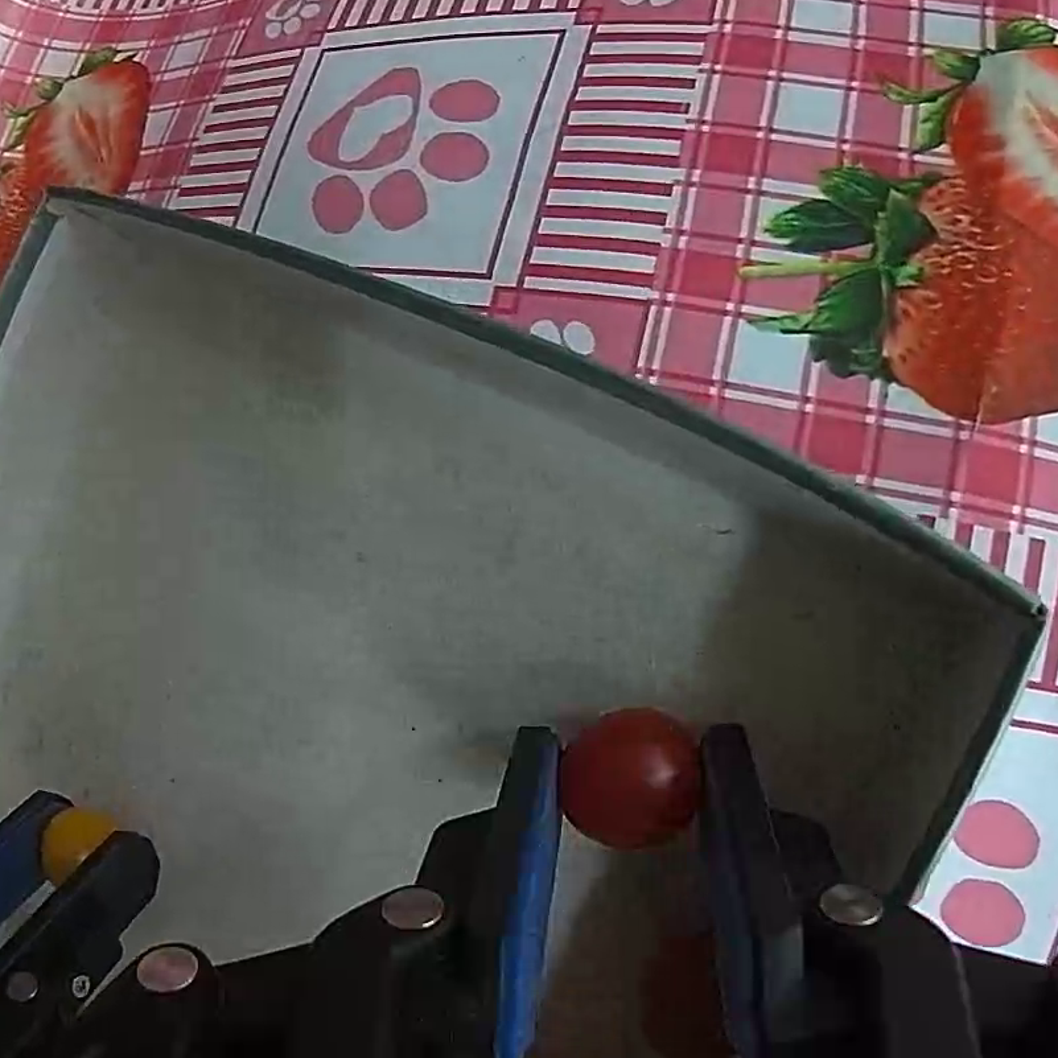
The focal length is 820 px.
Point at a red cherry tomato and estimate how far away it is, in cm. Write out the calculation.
Position in the image: (633, 770)
Endpoints: (630, 709), (630, 848)
Apparent size = 848 - 709 = 139 px
True size ≈ 2.1 cm
Distance = focal length × true size / apparent size = 820 × 2.1 / 139 = 12.4 cm
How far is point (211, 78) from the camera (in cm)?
17.5
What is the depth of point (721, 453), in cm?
10.8
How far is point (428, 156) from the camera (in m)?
0.156
